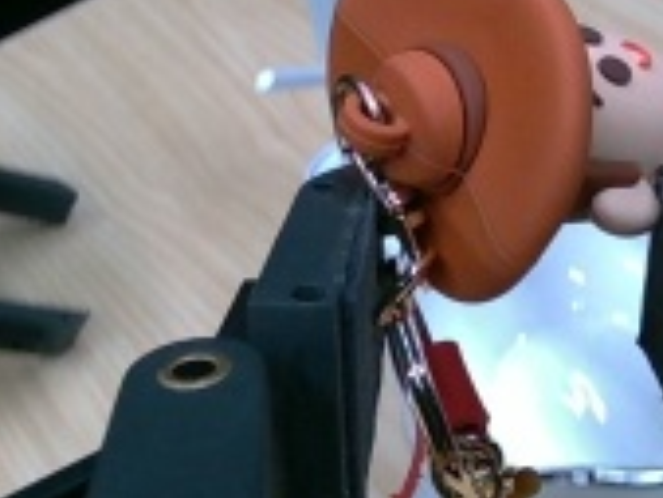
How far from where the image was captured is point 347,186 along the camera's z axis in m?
0.104

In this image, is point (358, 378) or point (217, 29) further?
point (217, 29)

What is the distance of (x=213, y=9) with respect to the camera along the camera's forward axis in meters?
0.530

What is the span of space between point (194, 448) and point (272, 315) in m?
0.016

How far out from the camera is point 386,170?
10.2 cm

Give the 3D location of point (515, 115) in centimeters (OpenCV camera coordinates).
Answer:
(1.9, -1.4, 8.8)

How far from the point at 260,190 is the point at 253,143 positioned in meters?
0.035

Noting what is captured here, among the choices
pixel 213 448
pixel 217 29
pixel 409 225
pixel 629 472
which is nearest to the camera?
pixel 213 448

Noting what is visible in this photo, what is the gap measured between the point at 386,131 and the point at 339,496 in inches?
1.53

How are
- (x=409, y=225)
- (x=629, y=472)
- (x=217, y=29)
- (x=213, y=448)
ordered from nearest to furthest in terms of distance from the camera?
1. (x=213, y=448)
2. (x=409, y=225)
3. (x=629, y=472)
4. (x=217, y=29)

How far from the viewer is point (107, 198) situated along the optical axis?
44.2cm

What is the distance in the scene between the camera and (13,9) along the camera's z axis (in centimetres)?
97.0

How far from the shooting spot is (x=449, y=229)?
0.099 metres

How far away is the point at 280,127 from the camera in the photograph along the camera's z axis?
451mm

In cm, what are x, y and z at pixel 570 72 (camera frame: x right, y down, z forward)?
(2.4, -1.8, 8.3)

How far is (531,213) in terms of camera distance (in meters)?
0.088

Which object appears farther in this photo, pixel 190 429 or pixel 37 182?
pixel 37 182

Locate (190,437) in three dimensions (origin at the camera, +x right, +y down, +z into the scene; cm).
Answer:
(-1.0, 1.4, 6.5)

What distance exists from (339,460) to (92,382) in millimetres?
313

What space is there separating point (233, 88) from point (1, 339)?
18.8 centimetres

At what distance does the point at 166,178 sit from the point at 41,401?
4.95 inches

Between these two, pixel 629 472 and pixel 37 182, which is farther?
pixel 37 182

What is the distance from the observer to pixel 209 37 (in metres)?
0.511
